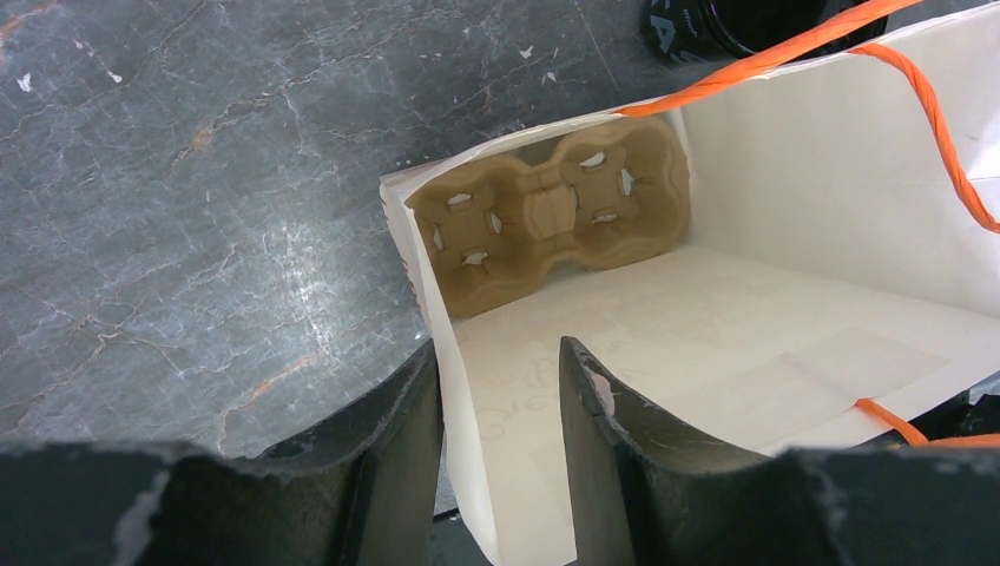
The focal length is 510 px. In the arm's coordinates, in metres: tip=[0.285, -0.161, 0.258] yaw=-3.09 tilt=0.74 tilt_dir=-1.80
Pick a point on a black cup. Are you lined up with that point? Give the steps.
Black cup: at (696, 30)
Going straight down, the gripper lands at: (424, 252)
Gap right in the picture ≈ 0.168 m
Gap up in the picture ≈ 0.146 m
Picture right, in the arm's axes = (cos(yaw), sin(yaw)) = (cos(-3.09), sin(-3.09)) = (-0.999, -0.052)
Picture up, in the arm's axes = (-sin(yaw), cos(yaw)) = (0.052, -0.999)
Move = gap right × picture right + gap up × picture up = 0.168 × (-0.999, -0.052) + 0.146 × (0.052, -0.999) = (-0.160, -0.155) m
Target = tip + move = (0.285, -0.161) + (-0.160, -0.155) = (0.125, -0.316) m
Length of the move = √((-0.160)² + (-0.155)²) = 0.223 m
Lined up (within 0.02 m)? 0.223 ≥ 0.02, so no
